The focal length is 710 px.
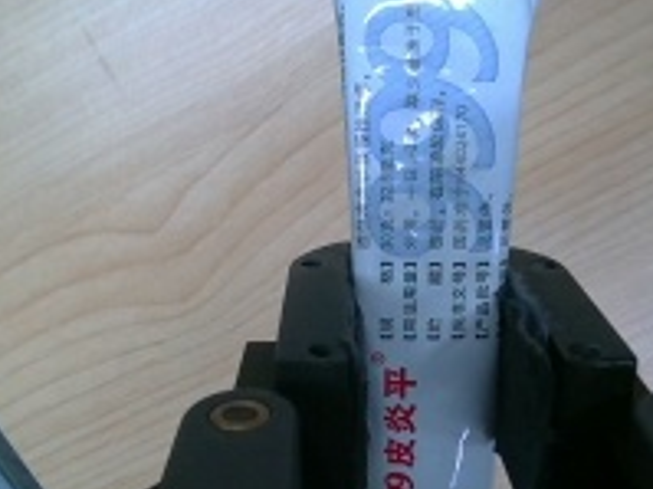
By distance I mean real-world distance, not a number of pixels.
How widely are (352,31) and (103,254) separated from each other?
17.0 cm

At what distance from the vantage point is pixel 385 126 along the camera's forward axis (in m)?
0.090

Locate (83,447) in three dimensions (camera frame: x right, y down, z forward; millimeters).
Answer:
(-87, 73, 254)

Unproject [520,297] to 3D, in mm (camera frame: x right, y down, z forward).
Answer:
(26, 7, 94)

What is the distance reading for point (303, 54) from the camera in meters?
0.216

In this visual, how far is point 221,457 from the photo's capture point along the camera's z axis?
2.63 inches

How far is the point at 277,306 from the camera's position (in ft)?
0.770

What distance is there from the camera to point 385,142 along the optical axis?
0.296 ft

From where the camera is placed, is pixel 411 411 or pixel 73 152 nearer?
pixel 411 411

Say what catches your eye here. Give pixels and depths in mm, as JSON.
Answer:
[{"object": "tube", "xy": [428, 198], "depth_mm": 91}]

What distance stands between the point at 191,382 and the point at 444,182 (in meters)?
0.174

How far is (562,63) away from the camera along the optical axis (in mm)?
210

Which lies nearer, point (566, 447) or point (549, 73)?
point (566, 447)

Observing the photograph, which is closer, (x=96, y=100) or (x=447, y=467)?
(x=447, y=467)

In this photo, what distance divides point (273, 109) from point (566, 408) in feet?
0.525

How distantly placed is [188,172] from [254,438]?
0.167 metres

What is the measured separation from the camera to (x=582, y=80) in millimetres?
211

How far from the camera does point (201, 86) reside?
222mm
